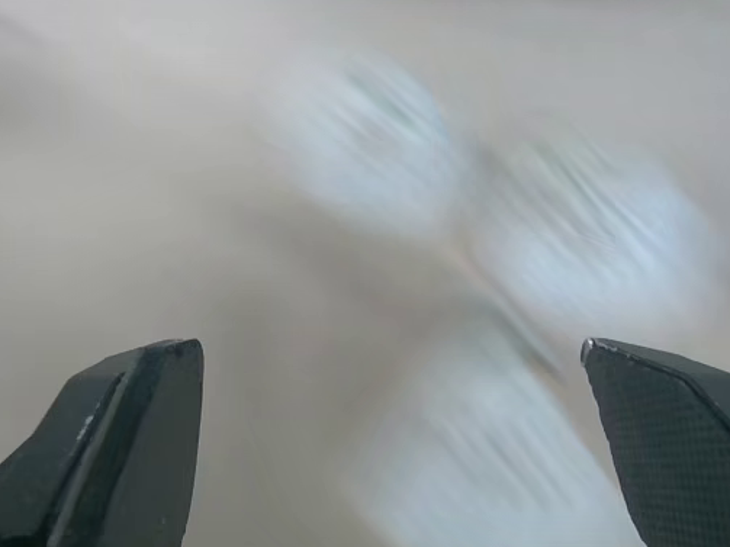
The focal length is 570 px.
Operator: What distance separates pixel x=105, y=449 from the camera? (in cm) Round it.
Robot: 6 cm.
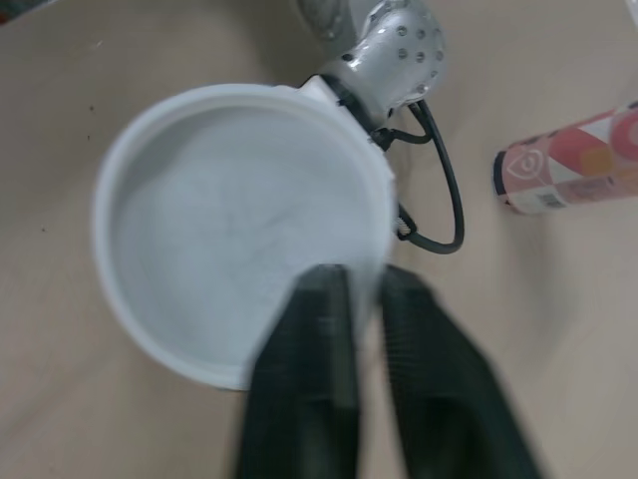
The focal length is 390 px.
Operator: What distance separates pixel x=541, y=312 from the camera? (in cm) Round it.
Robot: 35 cm.
